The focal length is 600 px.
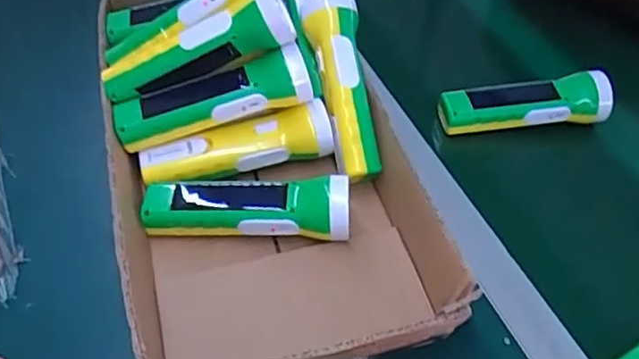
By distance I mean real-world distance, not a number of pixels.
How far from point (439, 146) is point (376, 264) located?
7.23 inches

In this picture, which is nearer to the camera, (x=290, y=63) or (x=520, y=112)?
(x=290, y=63)

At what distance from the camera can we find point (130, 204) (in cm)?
47.8

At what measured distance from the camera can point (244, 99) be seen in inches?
19.88

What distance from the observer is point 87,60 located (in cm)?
91.5

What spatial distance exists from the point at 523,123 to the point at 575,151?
0.286 ft

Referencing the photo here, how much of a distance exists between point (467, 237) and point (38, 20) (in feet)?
2.468

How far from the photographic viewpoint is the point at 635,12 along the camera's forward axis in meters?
0.837

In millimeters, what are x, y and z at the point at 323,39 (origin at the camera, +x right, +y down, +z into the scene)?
(4, -126, 538)

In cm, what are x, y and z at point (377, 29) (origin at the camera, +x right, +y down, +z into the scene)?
(9.2, -23.6, 93.6)

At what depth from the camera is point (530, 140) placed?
2.070ft

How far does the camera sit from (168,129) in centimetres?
50.9

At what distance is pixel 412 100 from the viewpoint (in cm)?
104.6

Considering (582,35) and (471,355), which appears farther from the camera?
(582,35)

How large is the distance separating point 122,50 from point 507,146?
39.5 centimetres

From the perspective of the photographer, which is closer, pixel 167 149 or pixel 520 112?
pixel 167 149

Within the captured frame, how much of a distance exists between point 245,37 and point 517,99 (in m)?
0.291

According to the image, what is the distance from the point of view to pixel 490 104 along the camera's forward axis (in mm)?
608

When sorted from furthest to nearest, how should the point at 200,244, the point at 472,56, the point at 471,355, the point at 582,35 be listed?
the point at 472,56
the point at 582,35
the point at 200,244
the point at 471,355

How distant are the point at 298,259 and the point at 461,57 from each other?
633 millimetres

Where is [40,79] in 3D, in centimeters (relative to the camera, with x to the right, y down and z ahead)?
(-45.0, -16.3, 97.8)

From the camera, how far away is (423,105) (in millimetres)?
1051

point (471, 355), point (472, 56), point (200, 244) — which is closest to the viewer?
point (471, 355)
